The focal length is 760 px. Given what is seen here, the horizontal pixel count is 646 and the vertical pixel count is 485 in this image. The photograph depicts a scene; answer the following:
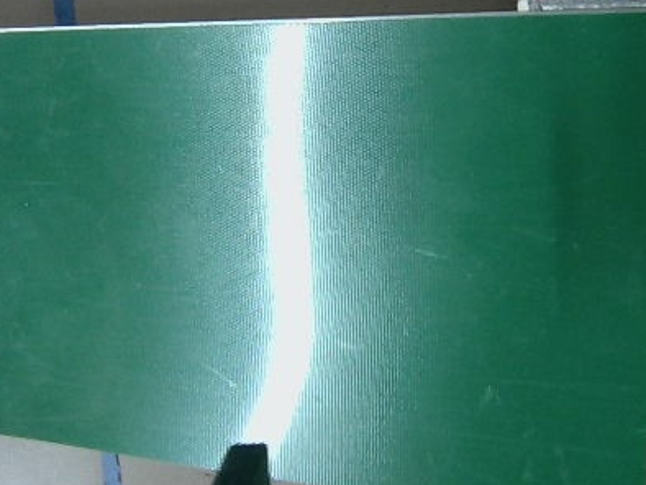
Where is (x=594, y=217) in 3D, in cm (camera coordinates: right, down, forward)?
(7.5, -0.7, 20.5)

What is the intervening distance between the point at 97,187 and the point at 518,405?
156 mm

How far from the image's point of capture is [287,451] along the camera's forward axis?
0.261 meters

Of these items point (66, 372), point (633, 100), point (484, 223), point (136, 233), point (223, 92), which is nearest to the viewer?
point (633, 100)

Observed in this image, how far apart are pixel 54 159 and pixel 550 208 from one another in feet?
0.550

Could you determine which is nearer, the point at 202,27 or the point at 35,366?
the point at 202,27

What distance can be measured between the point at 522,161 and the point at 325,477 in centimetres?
12.4

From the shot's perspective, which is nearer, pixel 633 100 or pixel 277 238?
pixel 633 100

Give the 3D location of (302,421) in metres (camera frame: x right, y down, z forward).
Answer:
(-0.006, 0.059, 0.256)

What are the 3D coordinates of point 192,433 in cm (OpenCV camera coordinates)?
(-4.4, 6.5, 27.4)

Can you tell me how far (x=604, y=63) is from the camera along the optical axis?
0.192m

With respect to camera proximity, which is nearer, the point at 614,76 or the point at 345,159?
the point at 614,76

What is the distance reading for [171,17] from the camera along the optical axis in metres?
0.312

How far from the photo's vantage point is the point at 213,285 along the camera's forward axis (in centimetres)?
25.8

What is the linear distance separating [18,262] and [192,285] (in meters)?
0.070

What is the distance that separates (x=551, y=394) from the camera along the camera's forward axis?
222 millimetres

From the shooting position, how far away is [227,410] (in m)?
0.267

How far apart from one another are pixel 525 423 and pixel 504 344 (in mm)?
25

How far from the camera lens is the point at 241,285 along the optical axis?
0.254 metres

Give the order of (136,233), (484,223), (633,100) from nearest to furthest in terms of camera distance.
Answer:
(633,100)
(484,223)
(136,233)

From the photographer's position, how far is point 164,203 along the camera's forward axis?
0.258m

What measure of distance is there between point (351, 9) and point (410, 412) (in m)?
0.148

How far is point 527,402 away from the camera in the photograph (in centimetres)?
22.6
